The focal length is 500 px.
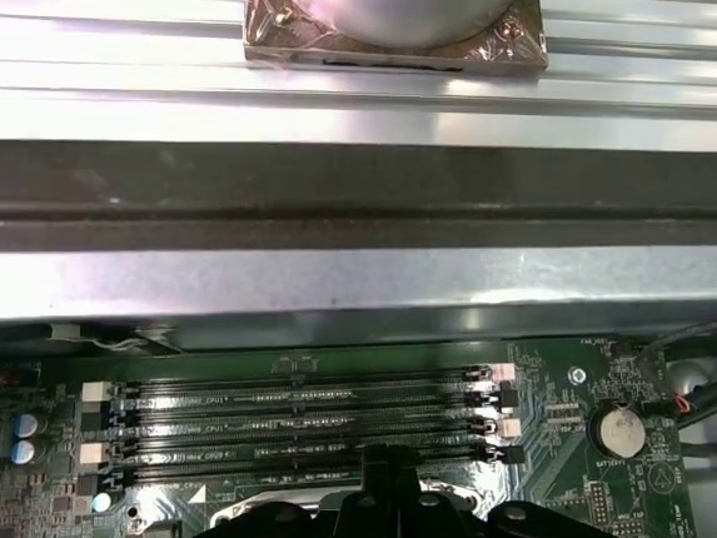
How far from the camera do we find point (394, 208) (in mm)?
55

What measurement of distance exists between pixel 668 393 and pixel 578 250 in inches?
7.73

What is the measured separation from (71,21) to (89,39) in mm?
13

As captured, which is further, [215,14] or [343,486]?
[215,14]

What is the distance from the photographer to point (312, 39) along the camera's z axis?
0.817 feet

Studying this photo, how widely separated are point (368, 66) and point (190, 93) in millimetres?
91

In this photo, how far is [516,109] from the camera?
265mm

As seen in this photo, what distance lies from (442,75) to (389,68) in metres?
0.028

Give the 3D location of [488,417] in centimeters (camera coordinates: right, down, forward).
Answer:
(5.1, 5.8, 19.3)

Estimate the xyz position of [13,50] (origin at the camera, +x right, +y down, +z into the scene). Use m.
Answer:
(-0.165, -0.105, 0.237)

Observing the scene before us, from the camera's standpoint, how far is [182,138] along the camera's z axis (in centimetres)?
23.7

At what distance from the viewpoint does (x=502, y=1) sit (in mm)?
252

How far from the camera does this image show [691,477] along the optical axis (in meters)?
0.222

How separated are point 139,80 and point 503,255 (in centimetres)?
24.0

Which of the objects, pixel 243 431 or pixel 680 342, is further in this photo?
pixel 680 342

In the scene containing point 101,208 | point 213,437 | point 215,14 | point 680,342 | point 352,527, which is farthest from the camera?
point 215,14

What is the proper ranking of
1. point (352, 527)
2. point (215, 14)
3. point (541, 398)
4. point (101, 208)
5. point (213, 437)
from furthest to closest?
point (215, 14) > point (541, 398) > point (213, 437) > point (352, 527) > point (101, 208)

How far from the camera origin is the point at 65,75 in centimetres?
23.7

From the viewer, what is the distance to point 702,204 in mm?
61

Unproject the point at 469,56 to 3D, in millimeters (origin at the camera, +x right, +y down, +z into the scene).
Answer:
(58, -110, 258)

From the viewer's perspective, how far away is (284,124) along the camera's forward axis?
0.807 ft

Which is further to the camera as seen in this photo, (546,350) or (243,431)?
(546,350)
